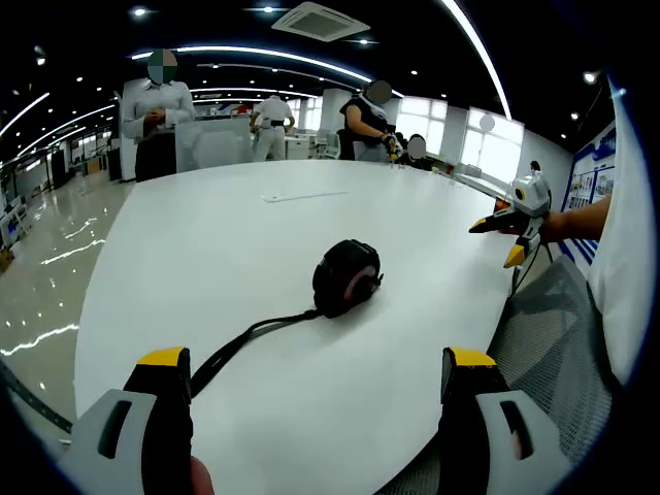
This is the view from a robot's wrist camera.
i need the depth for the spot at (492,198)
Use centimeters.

About 140.3 centimeters.

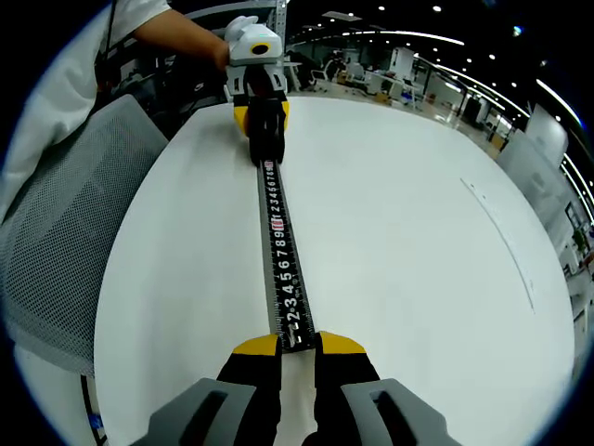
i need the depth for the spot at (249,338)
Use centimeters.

About 12.0 centimeters.

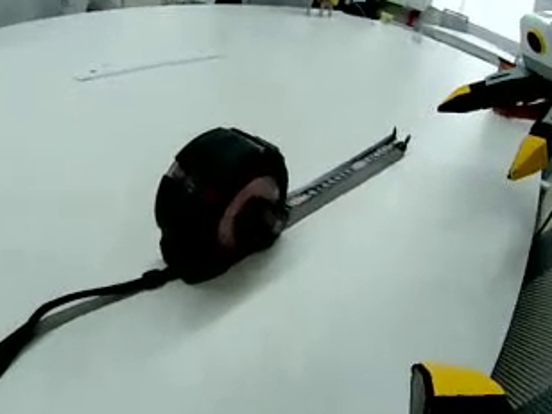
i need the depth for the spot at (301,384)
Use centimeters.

About 19.0 centimeters.

